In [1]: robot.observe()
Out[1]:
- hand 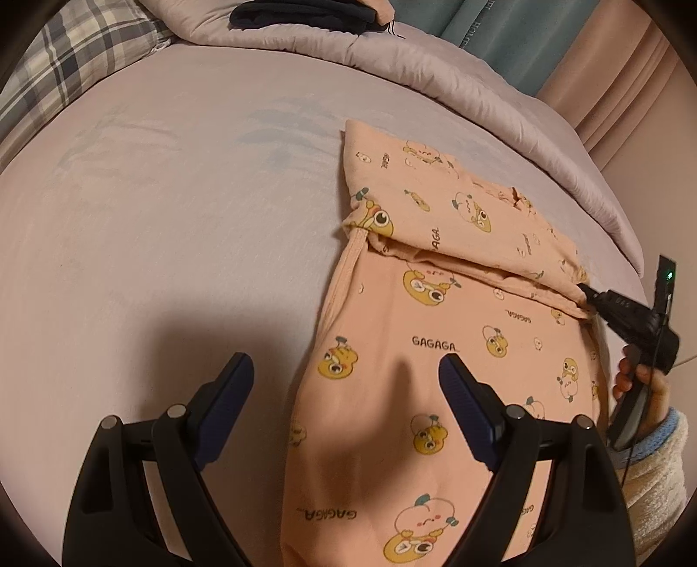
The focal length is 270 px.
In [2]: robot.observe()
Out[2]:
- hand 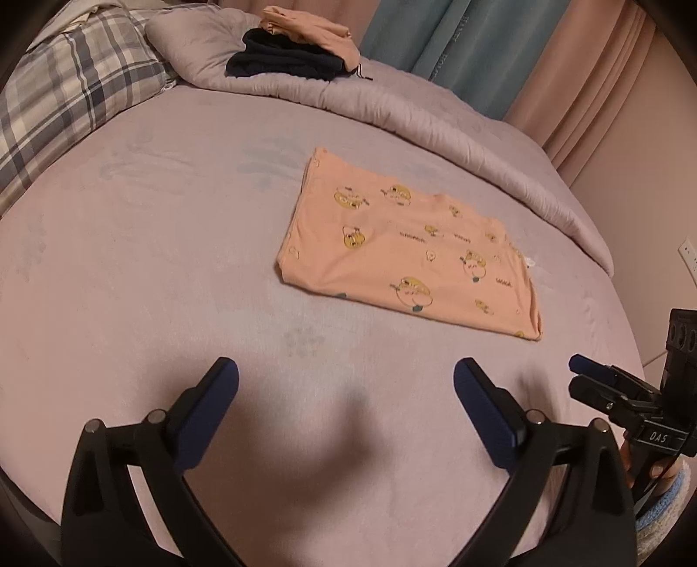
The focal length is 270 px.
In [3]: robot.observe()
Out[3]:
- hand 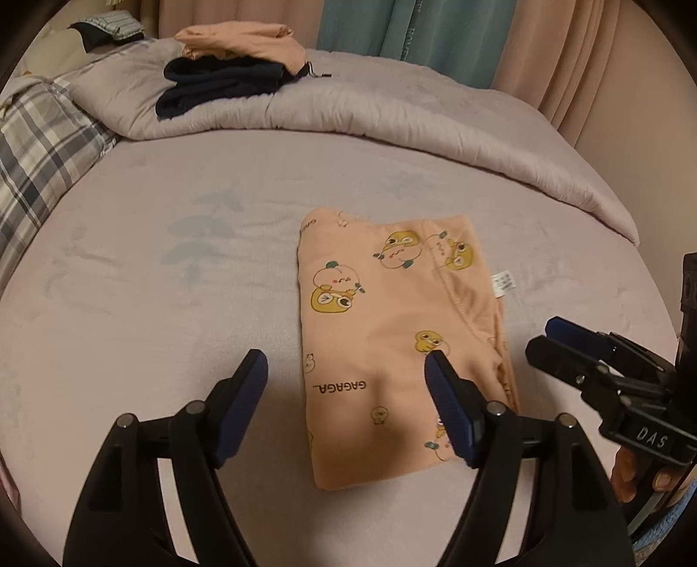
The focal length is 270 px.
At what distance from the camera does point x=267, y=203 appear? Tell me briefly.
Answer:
Depth: 11.9 in.
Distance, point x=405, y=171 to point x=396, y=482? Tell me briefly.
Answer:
Just about 16.0 in.
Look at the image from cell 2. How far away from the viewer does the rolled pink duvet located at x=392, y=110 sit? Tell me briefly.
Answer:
Roughly 19.3 in.
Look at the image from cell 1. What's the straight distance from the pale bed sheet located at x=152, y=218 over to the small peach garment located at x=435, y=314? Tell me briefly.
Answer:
That's roughly 7.5 in.
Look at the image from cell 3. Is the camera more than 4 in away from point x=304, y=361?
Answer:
Yes.
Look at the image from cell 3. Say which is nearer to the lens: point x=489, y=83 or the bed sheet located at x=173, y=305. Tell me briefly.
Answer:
Going with the bed sheet located at x=173, y=305.
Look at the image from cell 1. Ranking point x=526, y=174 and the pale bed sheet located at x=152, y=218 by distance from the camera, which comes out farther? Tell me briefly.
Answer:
Point x=526, y=174 is more distant.
